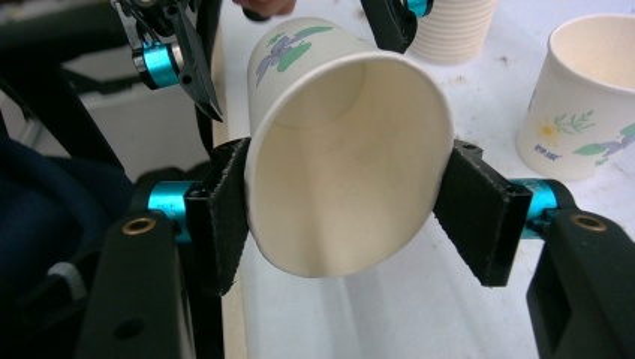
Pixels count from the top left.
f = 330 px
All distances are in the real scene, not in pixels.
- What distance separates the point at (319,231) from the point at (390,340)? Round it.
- 10 cm
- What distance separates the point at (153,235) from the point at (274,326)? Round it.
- 14 cm
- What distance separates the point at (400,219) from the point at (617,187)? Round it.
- 19 cm
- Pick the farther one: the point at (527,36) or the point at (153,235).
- the point at (527,36)
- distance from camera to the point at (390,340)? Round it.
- 17 cm
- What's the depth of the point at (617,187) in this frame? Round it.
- 21 cm
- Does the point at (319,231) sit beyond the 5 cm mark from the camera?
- yes
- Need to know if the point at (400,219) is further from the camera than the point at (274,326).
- no
